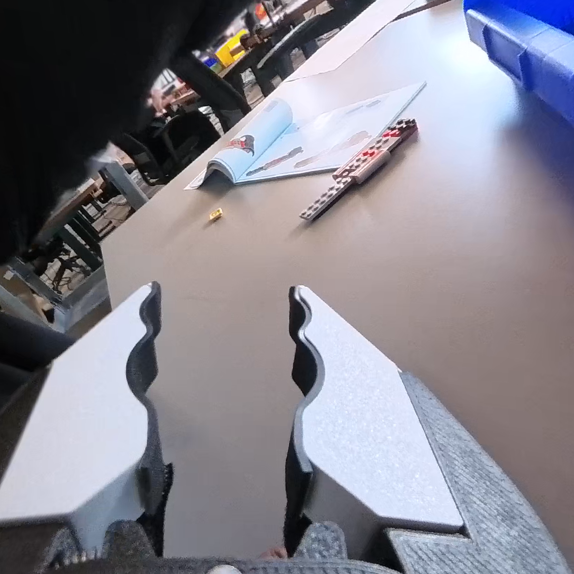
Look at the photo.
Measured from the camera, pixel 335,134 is 45.2 centimetres away.
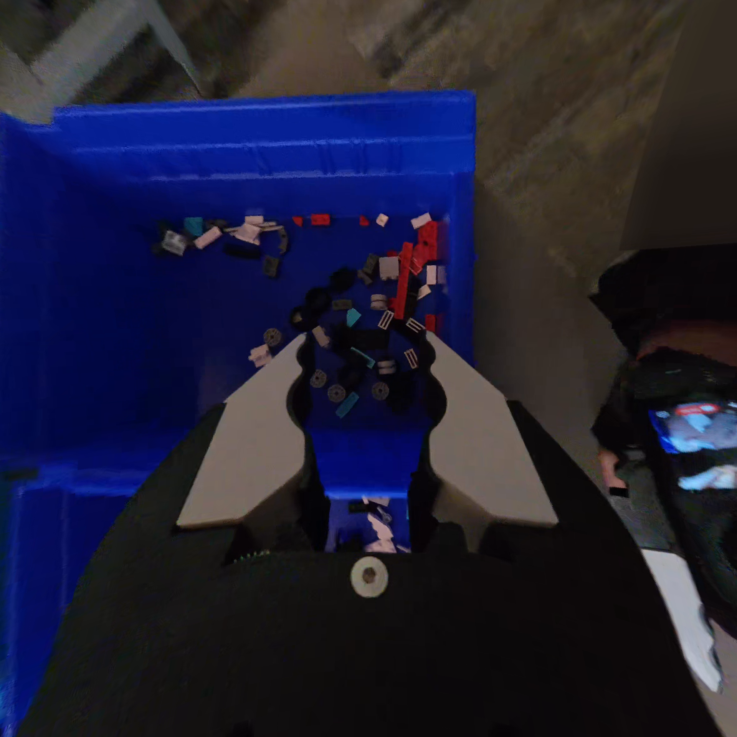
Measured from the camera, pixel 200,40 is 110.5 centimetres away.
